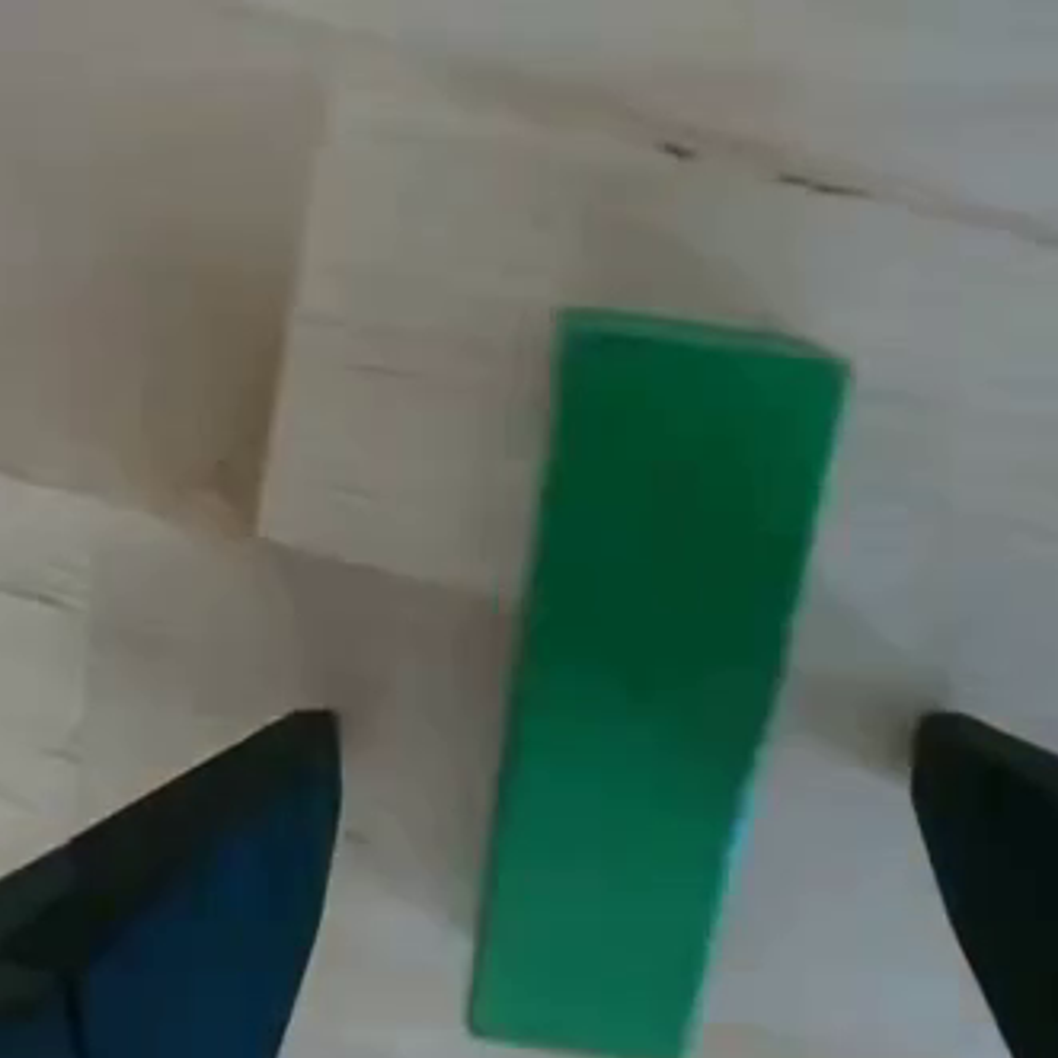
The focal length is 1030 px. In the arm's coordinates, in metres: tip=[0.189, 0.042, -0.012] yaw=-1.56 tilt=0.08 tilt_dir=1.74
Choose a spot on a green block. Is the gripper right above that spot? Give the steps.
Green block: pixel (653, 669)
Where the gripper would land: (645, 741)
Error right in the picture ≈ 0.000 m
Error up in the picture ≈ 0.016 m
Picture right, in the arm's axes = (cos(yaw), sin(yaw)) = (cos(-1.56), sin(-1.56)) = (0.011, -1.000)
Picture up, in the arm's axes = (-sin(yaw), cos(yaw)) = (1.000, 0.011)
Move = error right × picture right + error up × picture up = 0.000 × (0.011, -1.000) + 0.016 × (1.000, 0.011) = (0.016, 0.000) m
Target = tip + move = (0.189, 0.042) + (0.016, 0.000) = (0.205, 0.042) m
Distance to move = √(0.016² + 0.000²) = 0.016 m
Lined up (within 0.02 m)? 0.016 < 0.02, so yes
